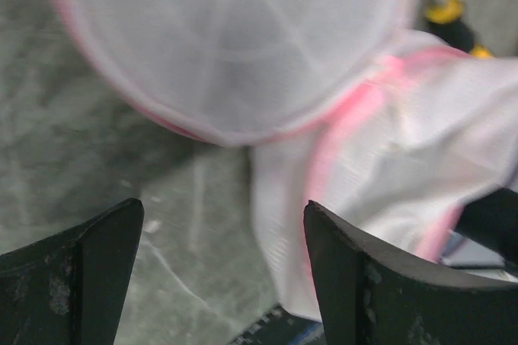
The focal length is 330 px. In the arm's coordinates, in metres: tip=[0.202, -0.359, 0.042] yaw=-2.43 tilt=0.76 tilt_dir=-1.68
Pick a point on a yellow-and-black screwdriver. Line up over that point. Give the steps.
Yellow-and-black screwdriver: pixel (443, 14)
Where the gripper would land: (193, 184)
Error right in the picture: about 0.173 m
Error up in the picture: about 0.084 m
Picture right, in the arm's axes = (cos(yaw), sin(yaw)) = (cos(-2.43), sin(-2.43)) = (-0.757, -0.653)
Picture up, in the arm's axes = (-sin(yaw), cos(yaw)) = (0.653, -0.757)
Move = error right * picture right + error up * picture up = 0.173 * (-0.757, -0.653) + 0.084 * (0.653, -0.757) = (-0.076, -0.177) m
Goal = tip + move = (0.202, -0.359) + (-0.076, -0.177) = (0.126, -0.536) m
Length of the move = sqrt((-0.076)^2 + (-0.177)^2) = 0.193 m
Lined up to begin with (within 0.02 m)? 0.193 >= 0.02, so no
